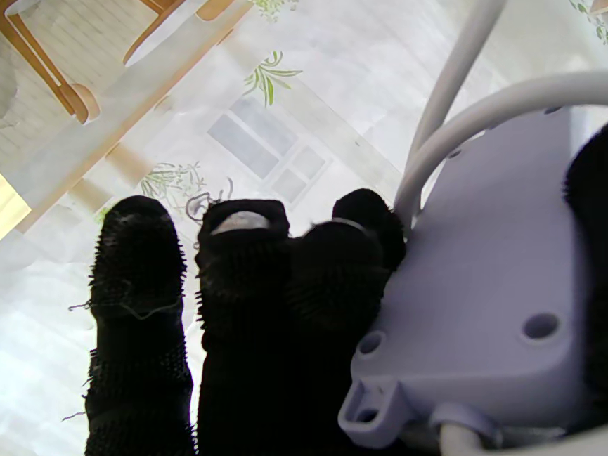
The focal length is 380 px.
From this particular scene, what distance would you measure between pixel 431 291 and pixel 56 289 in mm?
499

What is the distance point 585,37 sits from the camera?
0.733 meters

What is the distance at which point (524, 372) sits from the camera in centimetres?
5.6

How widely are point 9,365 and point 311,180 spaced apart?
1.362ft

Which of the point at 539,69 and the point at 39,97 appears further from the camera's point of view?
the point at 539,69

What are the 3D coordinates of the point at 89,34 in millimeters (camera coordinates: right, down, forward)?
(-260, -236, 490)

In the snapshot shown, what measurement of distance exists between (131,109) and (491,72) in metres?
0.563

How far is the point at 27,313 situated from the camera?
460mm

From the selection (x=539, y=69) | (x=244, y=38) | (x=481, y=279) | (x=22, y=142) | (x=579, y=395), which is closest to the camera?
(x=579, y=395)

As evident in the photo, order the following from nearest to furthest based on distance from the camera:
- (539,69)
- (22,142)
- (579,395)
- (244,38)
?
1. (579,395)
2. (22,142)
3. (244,38)
4. (539,69)

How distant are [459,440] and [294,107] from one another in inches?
20.61

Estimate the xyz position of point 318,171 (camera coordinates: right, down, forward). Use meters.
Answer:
(0.022, -0.079, 0.544)

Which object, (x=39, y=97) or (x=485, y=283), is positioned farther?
(x=39, y=97)

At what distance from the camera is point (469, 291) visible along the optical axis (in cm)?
7.4

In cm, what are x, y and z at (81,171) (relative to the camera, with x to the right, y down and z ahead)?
(-26.2, -6.7, 47.7)

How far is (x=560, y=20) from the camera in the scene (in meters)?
0.710

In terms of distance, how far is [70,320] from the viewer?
1.542ft

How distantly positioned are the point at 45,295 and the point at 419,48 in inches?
24.07

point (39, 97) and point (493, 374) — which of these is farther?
point (39, 97)

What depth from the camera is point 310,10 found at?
554 mm

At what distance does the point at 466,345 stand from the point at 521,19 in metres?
0.819

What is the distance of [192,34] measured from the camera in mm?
519

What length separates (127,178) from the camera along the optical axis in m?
0.490
